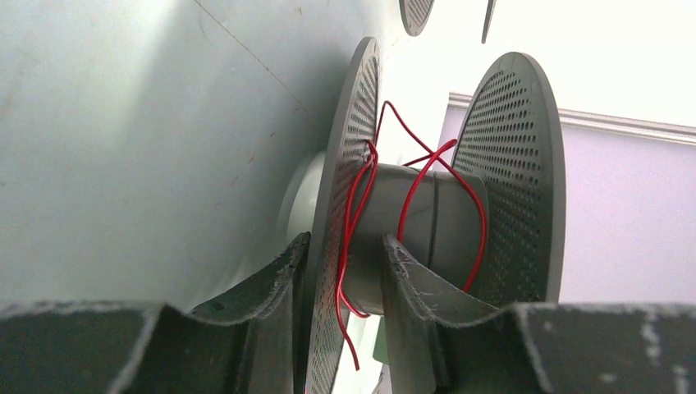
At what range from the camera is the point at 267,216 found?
5.72 inches

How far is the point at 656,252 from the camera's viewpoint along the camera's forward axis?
0.77m

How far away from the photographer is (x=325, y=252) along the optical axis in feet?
0.40

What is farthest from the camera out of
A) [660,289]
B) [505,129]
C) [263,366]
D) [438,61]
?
[660,289]

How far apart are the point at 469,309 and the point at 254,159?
3.48 inches

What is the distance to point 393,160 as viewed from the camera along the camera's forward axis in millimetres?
373

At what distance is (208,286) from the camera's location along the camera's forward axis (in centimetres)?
11.8

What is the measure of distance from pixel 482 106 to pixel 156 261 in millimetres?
172

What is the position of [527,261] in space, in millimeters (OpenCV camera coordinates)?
(62, 23, 123)

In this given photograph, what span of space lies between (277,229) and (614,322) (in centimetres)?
13.8

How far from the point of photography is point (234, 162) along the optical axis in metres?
0.12

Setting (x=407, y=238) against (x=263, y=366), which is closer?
(x=263, y=366)

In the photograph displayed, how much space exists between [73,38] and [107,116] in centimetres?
1.5

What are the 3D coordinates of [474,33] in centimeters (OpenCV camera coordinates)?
(23.9, -31.7, 67.7)

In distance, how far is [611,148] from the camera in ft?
2.72

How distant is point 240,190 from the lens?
12.3cm

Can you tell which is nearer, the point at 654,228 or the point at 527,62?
the point at 527,62
